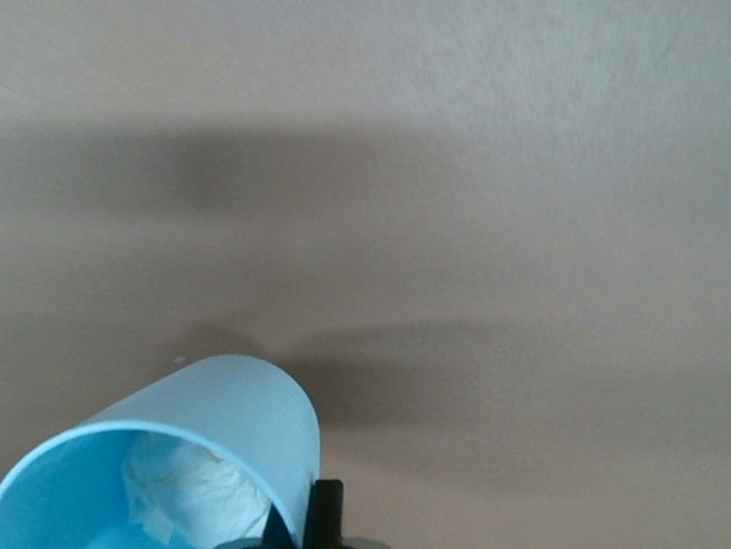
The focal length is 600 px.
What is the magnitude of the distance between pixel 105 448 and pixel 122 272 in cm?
7.3

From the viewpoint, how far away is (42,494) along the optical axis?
0.15 metres

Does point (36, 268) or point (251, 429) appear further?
point (36, 268)

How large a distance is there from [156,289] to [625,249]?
0.584ft

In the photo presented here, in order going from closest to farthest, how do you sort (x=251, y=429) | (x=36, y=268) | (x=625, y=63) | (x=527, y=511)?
(x=251, y=429), (x=625, y=63), (x=36, y=268), (x=527, y=511)

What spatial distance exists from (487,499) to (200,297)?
0.480ft

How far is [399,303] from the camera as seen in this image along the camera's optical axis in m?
0.23

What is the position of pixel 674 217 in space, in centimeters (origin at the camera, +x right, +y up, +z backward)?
(11.1, 2.0, -21.5)

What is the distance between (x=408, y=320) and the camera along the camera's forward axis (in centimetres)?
23.0

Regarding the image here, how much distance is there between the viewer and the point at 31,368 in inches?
9.59

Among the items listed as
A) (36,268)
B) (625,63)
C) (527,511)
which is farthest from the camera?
(527,511)

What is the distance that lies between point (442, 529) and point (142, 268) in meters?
0.17

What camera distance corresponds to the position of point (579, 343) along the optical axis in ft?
0.76

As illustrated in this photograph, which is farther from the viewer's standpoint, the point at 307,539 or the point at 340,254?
the point at 340,254

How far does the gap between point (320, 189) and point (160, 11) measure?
8.1 centimetres

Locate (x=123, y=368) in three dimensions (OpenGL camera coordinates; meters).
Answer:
(-0.100, -0.039, -0.242)

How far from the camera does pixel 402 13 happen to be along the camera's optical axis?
0.20 meters

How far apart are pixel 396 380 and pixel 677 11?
161mm

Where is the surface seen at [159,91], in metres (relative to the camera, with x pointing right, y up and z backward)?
(-0.073, 0.065, -0.211)

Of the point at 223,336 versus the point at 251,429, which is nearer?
the point at 251,429

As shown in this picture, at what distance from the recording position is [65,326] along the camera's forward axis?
0.24m

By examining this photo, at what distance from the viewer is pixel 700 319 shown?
0.23 metres

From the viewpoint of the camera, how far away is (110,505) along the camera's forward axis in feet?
0.61
